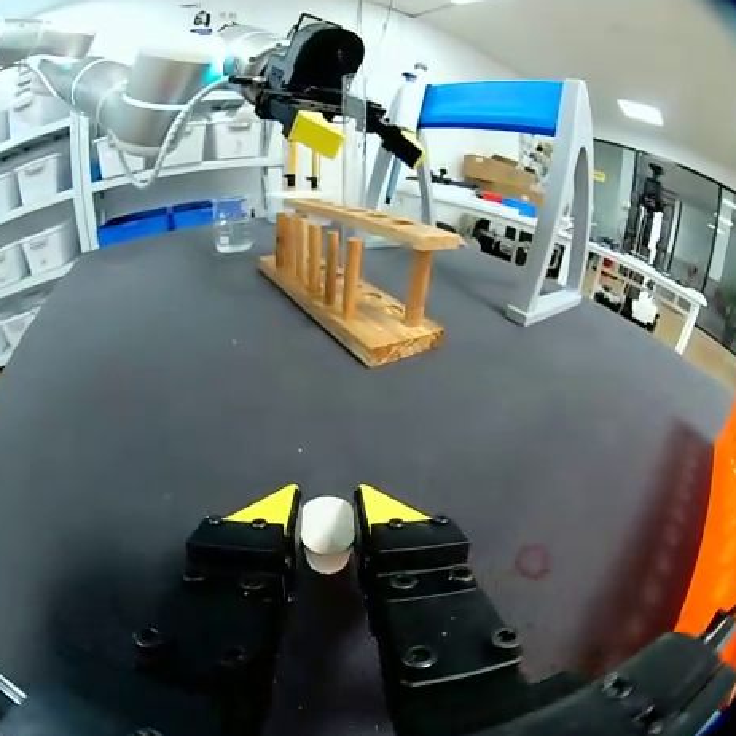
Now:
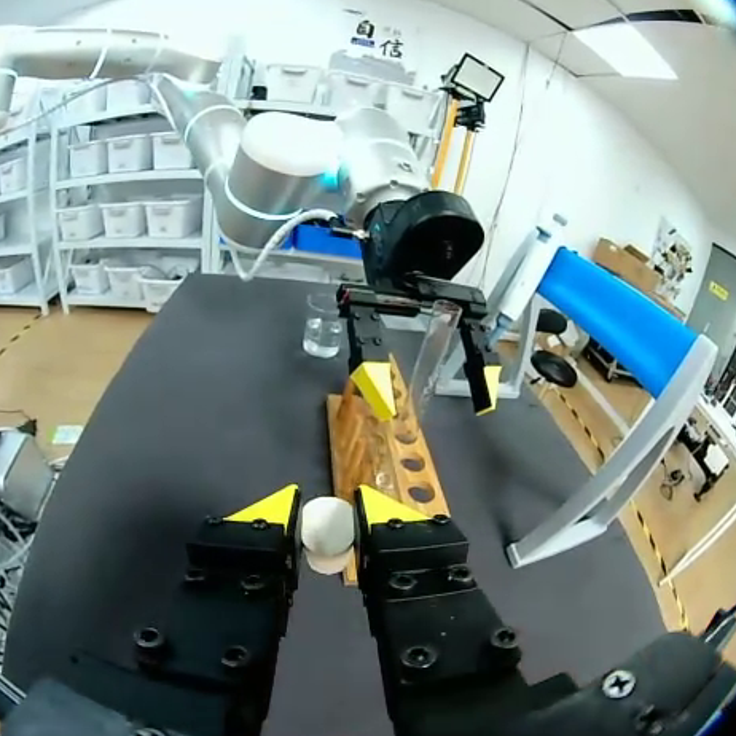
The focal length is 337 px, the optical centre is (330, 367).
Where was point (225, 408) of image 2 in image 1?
[157, 297]
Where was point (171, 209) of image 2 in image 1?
[47, 239]
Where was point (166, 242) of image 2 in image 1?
[50, 275]
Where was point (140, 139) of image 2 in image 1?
[5, 178]
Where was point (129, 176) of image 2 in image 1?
[1, 218]
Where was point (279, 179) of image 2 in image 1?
[175, 71]
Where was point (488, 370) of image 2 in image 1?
[406, 135]
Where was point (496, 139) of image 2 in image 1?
hidden
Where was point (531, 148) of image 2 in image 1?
[378, 90]
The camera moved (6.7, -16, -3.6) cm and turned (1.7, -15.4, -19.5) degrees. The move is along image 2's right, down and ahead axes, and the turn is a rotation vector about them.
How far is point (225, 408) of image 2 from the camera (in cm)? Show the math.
Same point in image 1: (157, 297)
Lens distortion: too large to triangulate
Depth ≈ 39.9 cm
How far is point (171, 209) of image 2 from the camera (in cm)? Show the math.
Same point in image 1: (47, 239)
Lens distortion: too large to triangulate
Depth ≈ 161.7 cm
